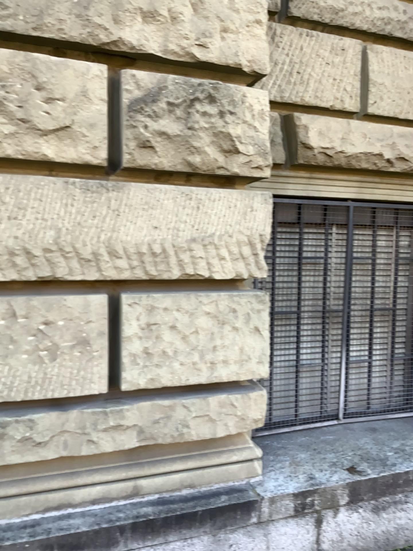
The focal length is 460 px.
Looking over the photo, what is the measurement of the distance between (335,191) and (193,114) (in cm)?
120

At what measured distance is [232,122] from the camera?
2184 millimetres

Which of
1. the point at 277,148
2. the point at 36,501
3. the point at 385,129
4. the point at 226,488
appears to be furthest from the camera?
the point at 385,129

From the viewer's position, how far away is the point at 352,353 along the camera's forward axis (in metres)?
3.33

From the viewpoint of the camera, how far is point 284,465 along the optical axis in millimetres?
2541

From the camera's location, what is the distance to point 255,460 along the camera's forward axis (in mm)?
2430

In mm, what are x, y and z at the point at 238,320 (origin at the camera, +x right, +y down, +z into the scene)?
(162, 251, 2256)

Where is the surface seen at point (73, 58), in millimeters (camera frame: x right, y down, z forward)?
(-589, -938, 2045)

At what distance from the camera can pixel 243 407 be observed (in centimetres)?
230

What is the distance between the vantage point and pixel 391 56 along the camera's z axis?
118 inches

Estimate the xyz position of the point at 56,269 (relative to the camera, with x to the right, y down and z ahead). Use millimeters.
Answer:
(-638, -2, 1961)

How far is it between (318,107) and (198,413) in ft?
6.31

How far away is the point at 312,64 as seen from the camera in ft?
9.12

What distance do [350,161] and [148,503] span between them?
7.33 feet

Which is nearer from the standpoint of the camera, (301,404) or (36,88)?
(36,88)

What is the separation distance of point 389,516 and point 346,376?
3.07 ft

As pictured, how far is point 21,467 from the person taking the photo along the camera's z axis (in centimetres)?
202

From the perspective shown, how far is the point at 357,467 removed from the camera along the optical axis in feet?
8.40

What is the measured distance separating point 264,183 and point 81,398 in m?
1.44

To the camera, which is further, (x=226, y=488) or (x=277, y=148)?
(x=277, y=148)

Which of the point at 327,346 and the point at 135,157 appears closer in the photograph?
the point at 135,157

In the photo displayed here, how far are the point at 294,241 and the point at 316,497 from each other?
155 centimetres

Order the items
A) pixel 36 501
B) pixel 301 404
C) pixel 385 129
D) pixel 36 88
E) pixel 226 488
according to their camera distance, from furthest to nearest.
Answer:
1. pixel 301 404
2. pixel 385 129
3. pixel 226 488
4. pixel 36 501
5. pixel 36 88
